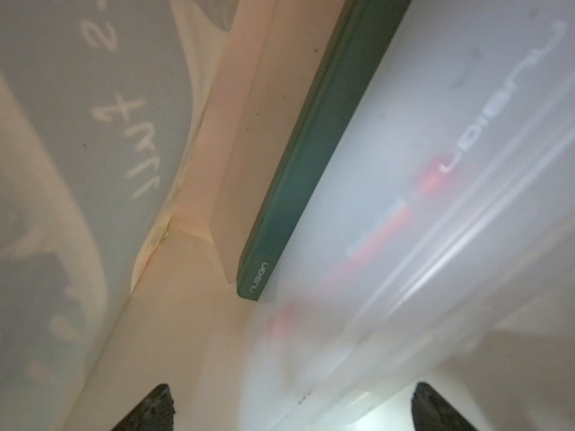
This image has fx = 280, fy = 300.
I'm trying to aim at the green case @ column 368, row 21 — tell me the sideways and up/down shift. Right: 25 millimetres / up: 107 millimetres.
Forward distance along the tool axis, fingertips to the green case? About 48 millimetres.
